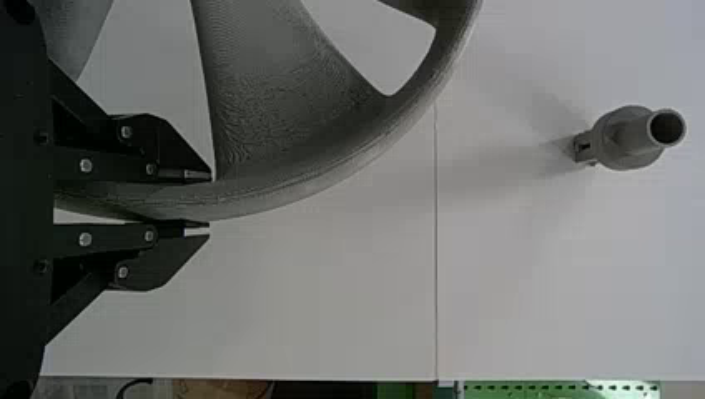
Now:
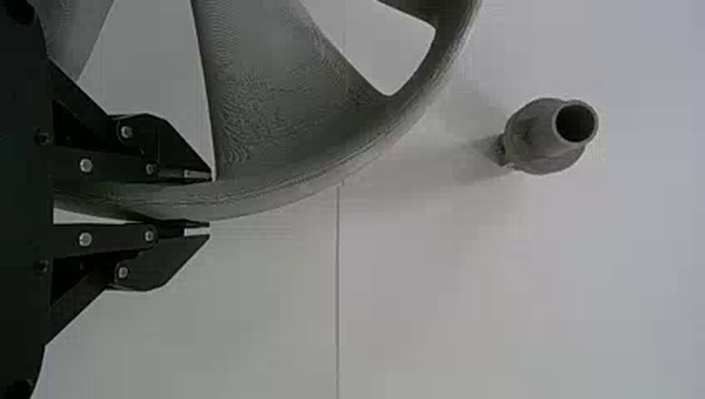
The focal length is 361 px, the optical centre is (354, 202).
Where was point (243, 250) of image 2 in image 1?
[351, 234]
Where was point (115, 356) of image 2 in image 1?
[235, 328]
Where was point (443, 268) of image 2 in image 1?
[525, 251]
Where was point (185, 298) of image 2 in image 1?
[298, 277]
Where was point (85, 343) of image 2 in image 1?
[208, 316]
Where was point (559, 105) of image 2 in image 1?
[651, 113]
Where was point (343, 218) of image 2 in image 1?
[439, 207]
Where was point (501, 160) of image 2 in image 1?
[577, 157]
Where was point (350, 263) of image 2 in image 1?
[445, 246]
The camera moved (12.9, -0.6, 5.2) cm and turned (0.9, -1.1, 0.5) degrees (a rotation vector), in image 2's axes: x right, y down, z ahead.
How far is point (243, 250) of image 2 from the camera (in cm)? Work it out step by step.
Same point in image 1: (351, 234)
Lens distortion: small
Corrected for the turn = (351, 234) rotated by (-0.9, 1.1, -0.5) degrees = (358, 240)
Disparity in x = 358 − 243 = 115 px
Pixels from centre = 358 − 354 = 4 px
Depth = (focal length × move right − pixels from centre × move ahead) / disparity = (361 × 12.9 − 4 × 5.2) / 115 = (4656.9 − 20.8) / 115 = 4636.1 / 115 = 40.3 cm
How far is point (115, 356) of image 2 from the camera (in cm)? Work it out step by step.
Same point in image 1: (235, 328)
Lens distortion: small
Corrected for the turn = (235, 328) rotated by (-0.9, 1.1, -0.5) degrees = (243, 335)
Disparity in x = 243 − 115 = 128 px
Pixels from centre = 243 − 354 = -111 px
Depth = (focal length × move right − pixels from centre × move ahead) / disparity = (361 × 12.9 − (-111) × 5.2) / 128 = (4656.9 − (-577.2)) / 128 = 5234.1 / 128 = 40.9 cm
